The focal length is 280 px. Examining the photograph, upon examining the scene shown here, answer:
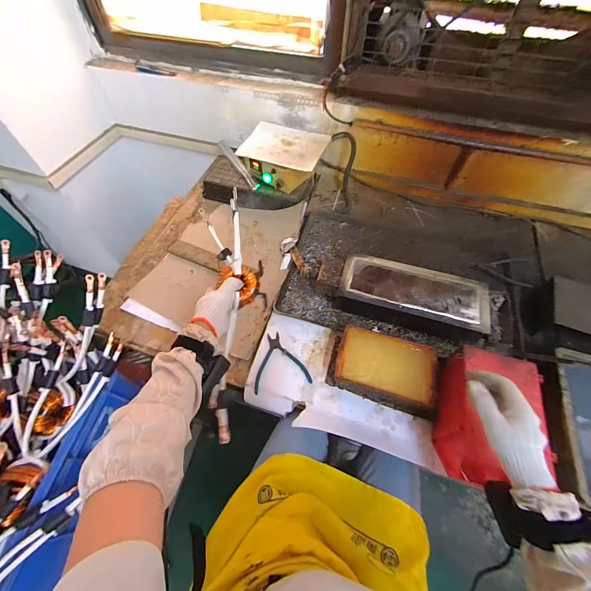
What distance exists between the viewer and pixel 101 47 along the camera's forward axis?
104.7 cm

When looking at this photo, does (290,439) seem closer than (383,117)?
Yes

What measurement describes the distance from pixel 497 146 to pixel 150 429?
1.074m

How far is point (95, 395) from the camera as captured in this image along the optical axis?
1.697 ft

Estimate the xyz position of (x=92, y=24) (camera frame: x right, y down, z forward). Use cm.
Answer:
(-72.3, -96.5, 99.2)

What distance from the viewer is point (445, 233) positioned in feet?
2.884

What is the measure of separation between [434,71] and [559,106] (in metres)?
0.328

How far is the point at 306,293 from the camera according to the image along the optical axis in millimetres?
759

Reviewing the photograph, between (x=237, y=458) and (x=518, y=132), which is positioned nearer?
(x=237, y=458)

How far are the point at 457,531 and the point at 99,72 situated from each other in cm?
228.0

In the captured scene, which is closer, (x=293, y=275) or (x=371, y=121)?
(x=293, y=275)

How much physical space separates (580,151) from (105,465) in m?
1.239

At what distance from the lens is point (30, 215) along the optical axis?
1248 mm

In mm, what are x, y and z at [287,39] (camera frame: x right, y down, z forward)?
(-25, -785, 854)

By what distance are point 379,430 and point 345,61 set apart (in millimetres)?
930

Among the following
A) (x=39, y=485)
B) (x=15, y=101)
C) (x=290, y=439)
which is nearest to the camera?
(x=39, y=485)

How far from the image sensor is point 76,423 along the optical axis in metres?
0.503

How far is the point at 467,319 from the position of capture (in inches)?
24.66

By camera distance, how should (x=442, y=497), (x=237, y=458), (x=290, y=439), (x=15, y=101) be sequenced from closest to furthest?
(x=290, y=439)
(x=237, y=458)
(x=15, y=101)
(x=442, y=497)

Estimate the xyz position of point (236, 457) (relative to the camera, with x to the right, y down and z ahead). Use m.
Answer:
(-0.154, 0.424, 0.729)

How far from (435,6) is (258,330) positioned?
101.4 centimetres

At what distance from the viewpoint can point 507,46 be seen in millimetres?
679

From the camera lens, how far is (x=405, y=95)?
0.810 meters
